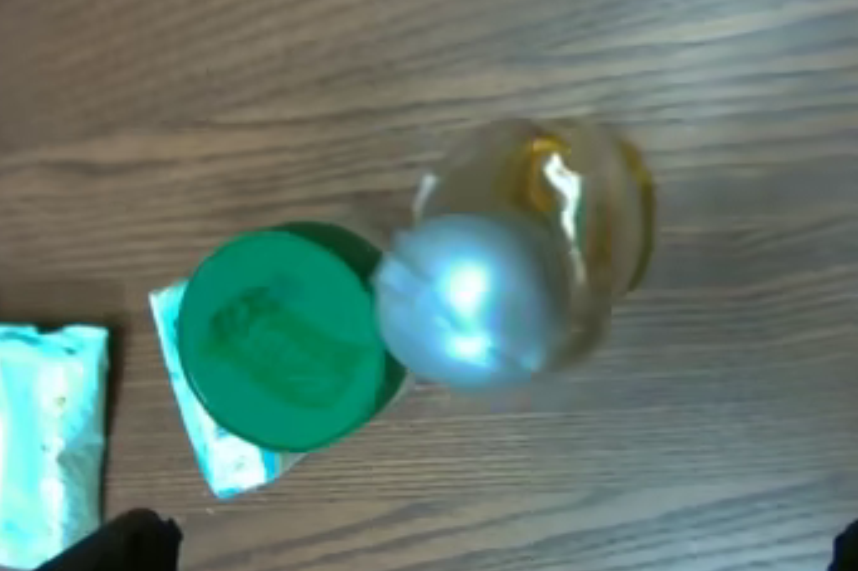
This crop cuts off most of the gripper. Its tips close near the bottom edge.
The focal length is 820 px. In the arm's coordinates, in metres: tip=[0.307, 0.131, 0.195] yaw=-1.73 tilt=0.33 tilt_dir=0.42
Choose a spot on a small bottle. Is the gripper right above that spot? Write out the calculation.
Small bottle: at (512, 275)
Spot straight below the gripper: (632, 274)
Gap right in the picture ≈ -0.010 m
Gap up in the picture ≈ 0.026 m
Picture right, in the arm's axes = (cos(yaw), sin(yaw)) = (cos(-1.73), sin(-1.73)) = (-0.159, -0.987)
Picture up, in the arm's axes = (-sin(yaw), cos(yaw)) = (0.987, -0.159)
Move = gap right × picture right + gap up × picture up = -0.010 × (-0.159, -0.987) + 0.026 × (0.987, -0.159) = (0.027, 0.006) m
Goal = tip + move = (0.307, 0.131) + (0.027, 0.006) = (0.334, 0.137) m
Length of the move = √(0.027² + 0.006²) = 0.028 m
Lined up (within 0.02 m)? 0.028 ≥ 0.02, so no
